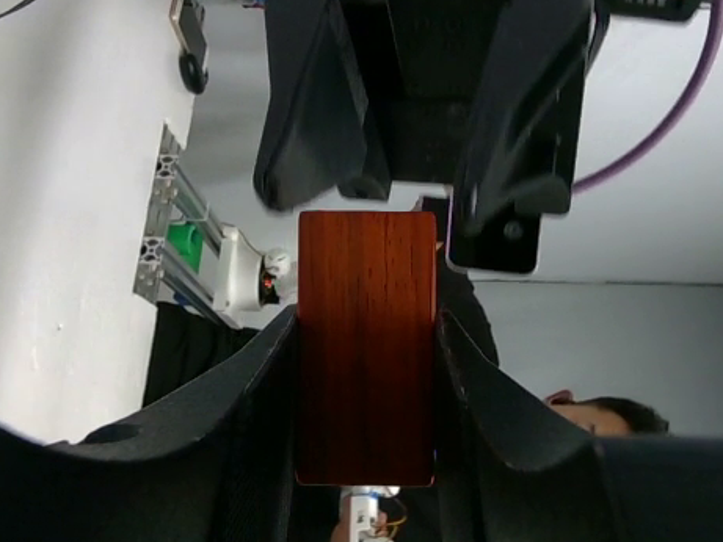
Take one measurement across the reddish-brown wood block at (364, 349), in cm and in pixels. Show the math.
Actual size ≈ 5.5 cm
Opposite edges: (363, 482), (367, 211)
Apparent size = √((367 - 363)² + (482 - 211)²) = 271 px
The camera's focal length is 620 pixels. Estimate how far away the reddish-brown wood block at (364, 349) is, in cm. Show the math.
Distance = focal length · actual size / apparent size = 620 · 5.5 / 271 = 12.6 cm
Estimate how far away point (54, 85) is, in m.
0.566
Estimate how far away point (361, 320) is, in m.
0.127
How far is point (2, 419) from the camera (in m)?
0.509
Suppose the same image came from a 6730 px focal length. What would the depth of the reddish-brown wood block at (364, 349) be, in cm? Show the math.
Distance = focal length · actual size / apparent size = 6730 · 5.5 / 271 = 136.6 cm
